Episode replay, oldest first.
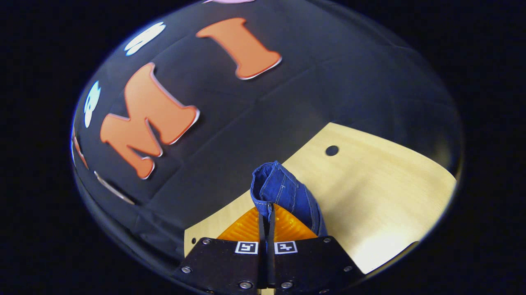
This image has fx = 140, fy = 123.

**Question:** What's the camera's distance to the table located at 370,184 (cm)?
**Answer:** 25.5 cm

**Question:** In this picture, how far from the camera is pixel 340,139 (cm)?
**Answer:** 44.4 cm

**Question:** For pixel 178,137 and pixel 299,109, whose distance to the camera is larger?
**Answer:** pixel 299,109

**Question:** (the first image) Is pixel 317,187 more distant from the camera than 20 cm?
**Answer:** yep

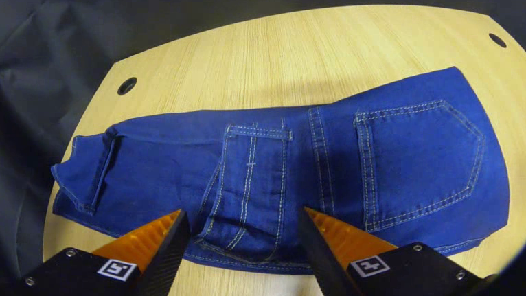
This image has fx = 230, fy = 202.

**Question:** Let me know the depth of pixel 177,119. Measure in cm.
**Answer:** 24.4 cm

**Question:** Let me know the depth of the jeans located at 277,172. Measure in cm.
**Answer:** 17.3 cm

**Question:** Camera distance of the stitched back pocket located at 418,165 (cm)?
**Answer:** 14.1 cm

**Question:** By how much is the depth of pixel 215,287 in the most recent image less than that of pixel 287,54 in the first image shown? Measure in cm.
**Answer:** 18.3 cm

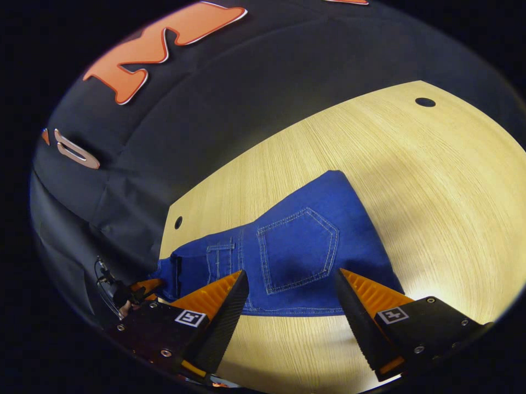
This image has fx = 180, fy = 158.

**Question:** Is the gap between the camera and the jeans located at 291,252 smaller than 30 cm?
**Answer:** yep

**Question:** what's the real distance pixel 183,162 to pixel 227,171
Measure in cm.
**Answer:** 14.1 cm

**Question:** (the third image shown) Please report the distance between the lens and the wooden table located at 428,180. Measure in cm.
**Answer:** 17.1 cm

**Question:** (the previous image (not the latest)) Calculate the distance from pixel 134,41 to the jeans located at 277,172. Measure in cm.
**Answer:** 44.3 cm

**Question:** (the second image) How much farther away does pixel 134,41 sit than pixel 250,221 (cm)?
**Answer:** 20.0 cm

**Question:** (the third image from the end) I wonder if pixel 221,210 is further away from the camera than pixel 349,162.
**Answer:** yep

